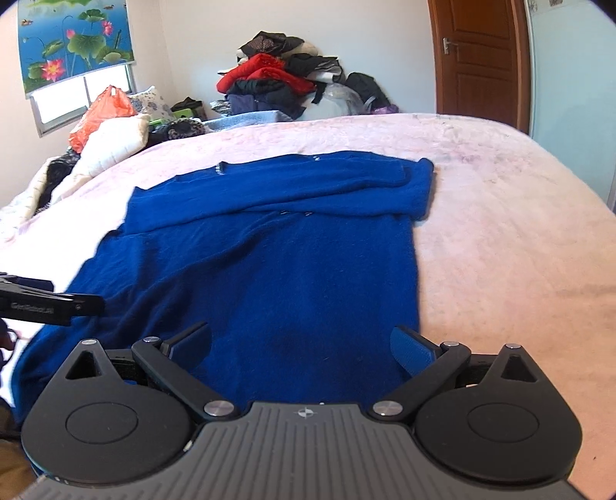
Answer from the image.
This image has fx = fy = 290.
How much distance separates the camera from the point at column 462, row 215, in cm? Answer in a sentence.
The distance from the camera to the point at column 462, row 215 comes out to 28 cm.
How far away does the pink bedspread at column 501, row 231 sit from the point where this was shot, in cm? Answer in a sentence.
The pink bedspread at column 501, row 231 lies at roughly 25 cm from the camera.
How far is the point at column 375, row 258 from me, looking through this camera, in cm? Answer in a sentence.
The range from the camera to the point at column 375, row 258 is 24 cm.
